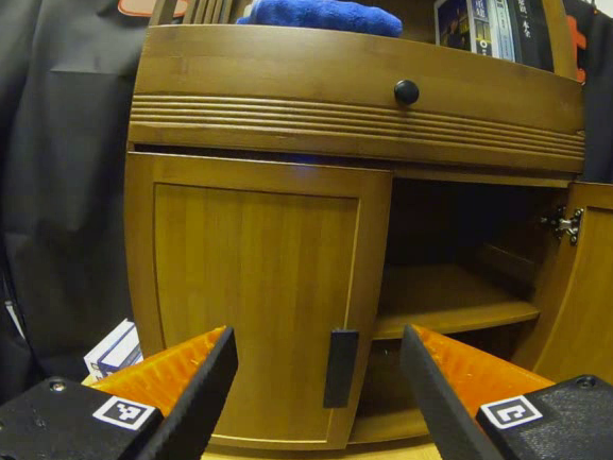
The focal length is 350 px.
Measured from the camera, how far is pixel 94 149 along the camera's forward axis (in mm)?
569

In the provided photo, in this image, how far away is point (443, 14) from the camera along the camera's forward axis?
49.2 centimetres

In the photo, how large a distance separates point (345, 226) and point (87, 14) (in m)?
0.752

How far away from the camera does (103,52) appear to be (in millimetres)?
526

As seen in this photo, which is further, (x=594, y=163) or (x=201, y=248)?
(x=594, y=163)

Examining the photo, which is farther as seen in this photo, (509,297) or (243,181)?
(509,297)

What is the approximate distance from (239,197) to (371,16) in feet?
0.863

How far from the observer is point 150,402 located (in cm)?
9.0

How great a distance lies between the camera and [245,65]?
0.931 ft

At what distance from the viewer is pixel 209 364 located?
0.123 m

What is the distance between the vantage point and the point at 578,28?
0.622 meters

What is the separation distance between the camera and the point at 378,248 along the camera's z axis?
0.338m

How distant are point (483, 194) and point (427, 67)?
0.344 metres

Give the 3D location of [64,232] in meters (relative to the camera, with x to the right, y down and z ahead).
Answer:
(-0.495, 0.030, 0.573)

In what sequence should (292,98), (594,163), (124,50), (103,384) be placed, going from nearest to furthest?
1. (103,384)
2. (292,98)
3. (124,50)
4. (594,163)

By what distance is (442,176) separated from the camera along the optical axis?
1.071ft

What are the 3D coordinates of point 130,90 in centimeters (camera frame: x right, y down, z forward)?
(-37.0, -30.6, 57.6)

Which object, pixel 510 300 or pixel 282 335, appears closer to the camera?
pixel 282 335

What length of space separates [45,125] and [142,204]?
1.434 feet

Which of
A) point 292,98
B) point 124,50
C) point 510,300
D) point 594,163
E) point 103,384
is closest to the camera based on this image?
point 103,384

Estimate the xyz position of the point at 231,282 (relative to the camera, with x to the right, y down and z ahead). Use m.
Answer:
(-0.077, 0.063, 0.343)

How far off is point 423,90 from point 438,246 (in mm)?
441

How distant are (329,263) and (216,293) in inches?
4.88
